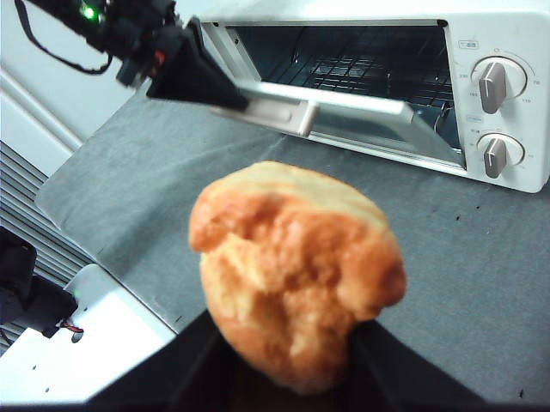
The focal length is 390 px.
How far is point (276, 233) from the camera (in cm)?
8.1
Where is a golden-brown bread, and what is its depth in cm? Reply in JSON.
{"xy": [293, 265], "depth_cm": 7.9}
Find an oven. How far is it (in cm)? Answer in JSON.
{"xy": [507, 35], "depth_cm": 24.3}
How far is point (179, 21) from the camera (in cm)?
36.6
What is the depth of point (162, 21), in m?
0.348
